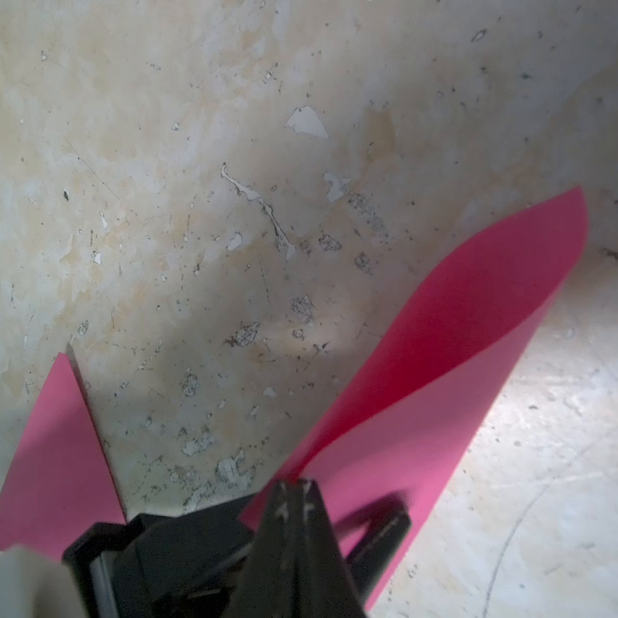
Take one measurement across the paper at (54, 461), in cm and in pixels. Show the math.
Physical size ≈ 7.2 cm
Edges: (18, 447), (114, 485)
Size in pixels = sqrt((114 - 18)^2 + (485 - 447)^2) = 103 px
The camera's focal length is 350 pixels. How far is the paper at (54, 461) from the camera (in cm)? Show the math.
Depth = focal length * physical size / size in pixels = 350 * 7.2 / 103 = 24.5 cm
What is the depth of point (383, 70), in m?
0.137
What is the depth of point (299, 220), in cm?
16.3
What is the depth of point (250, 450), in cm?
20.0
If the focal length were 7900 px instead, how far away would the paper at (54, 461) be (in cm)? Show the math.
Depth = focal length * physical size / size in pixels = 7900 * 7.2 / 103 = 552.2 cm
